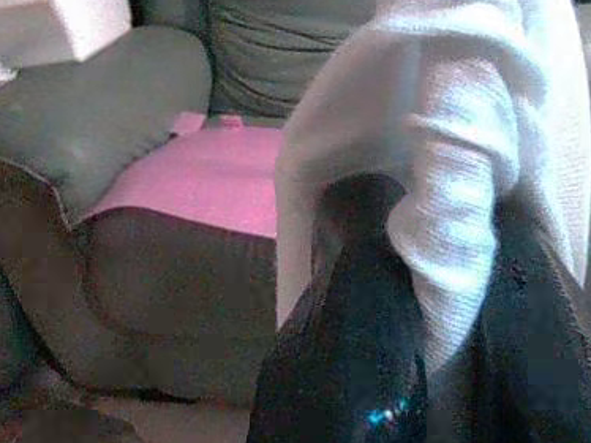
From the camera's point of view, which is nearer: pixel [124, 21] or pixel [463, 7]?
pixel [463, 7]
Camera distance of the white knit at pixel [455, 87], in m?
around 0.066 m
Depth comparison between pixel [117, 106] and pixel [365, 64]: which is farther?
pixel [117, 106]
Give me the depth of pixel [452, 263]. (in m)
around 0.062 m
How far off is the white knit at pixel [455, 87] from pixel [117, 106], in m?
around 1.014 m
Of pixel [520, 94] and pixel [76, 57], which has the smaller depth?
pixel [520, 94]
Please compute the straight-line distance between pixel [365, 64] and pixel [124, 21]. (in m)
around 1.296 m
